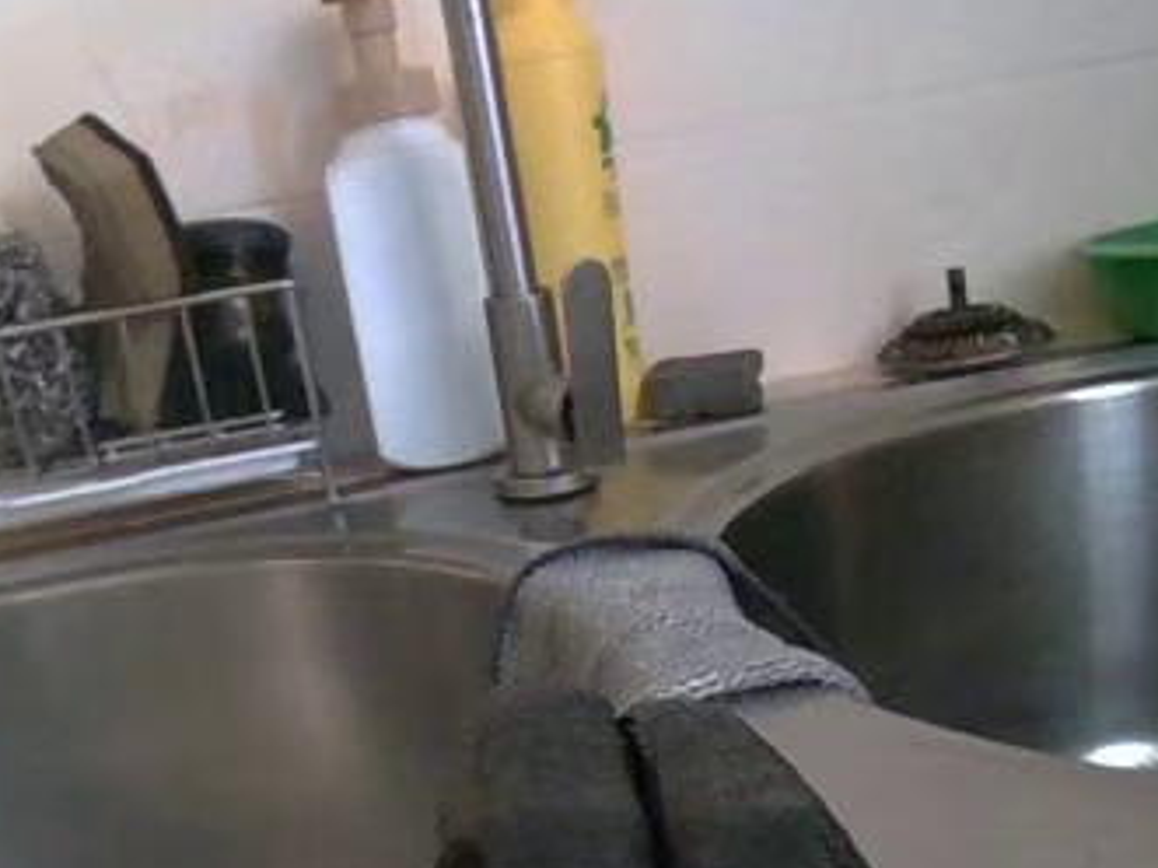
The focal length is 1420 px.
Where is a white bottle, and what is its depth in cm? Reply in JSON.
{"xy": [397, 183], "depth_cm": 51.7}
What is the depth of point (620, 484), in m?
0.503
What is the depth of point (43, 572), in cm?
50.6
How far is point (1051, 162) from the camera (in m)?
0.628
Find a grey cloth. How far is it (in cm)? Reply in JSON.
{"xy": [631, 621], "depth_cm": 35.7}
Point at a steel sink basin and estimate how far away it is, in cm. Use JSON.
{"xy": [85, 834], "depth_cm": 49.8}
